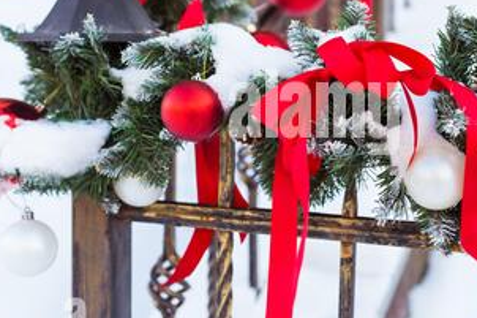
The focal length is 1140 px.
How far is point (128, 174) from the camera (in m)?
1.527
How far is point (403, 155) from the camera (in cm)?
137.7
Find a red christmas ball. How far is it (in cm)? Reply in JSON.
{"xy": [191, 111], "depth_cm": 141.9}
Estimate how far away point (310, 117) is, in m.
1.418
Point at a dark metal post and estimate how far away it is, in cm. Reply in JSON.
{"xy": [221, 260], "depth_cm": 162.1}
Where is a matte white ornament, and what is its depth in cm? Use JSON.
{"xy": [436, 176], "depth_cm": 135.1}
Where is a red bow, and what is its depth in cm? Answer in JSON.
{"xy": [297, 174], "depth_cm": 138.1}
